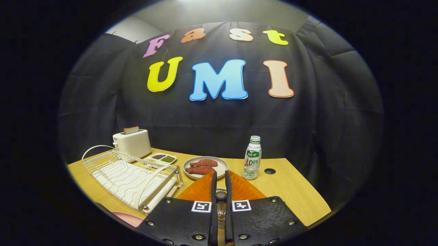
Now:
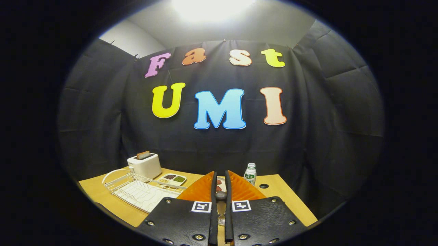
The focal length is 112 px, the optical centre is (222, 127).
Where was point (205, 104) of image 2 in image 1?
[202, 74]
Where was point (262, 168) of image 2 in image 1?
[267, 149]
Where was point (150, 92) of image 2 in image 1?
[147, 69]
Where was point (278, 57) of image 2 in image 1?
[281, 37]
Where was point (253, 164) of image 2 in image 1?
[257, 137]
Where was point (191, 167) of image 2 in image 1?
[183, 146]
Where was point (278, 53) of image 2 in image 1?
[281, 34]
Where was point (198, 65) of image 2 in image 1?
[197, 41]
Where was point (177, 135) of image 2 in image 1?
[171, 109]
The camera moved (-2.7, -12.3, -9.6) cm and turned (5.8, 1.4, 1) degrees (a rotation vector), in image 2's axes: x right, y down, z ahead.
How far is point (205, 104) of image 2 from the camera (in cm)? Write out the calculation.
In image 1: (202, 74)
Lens distortion: too large to triangulate
Depth: about 73.9 cm
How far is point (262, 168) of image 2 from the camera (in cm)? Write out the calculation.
In image 1: (267, 149)
Lens distortion: too large to triangulate
Depth: about 69.3 cm
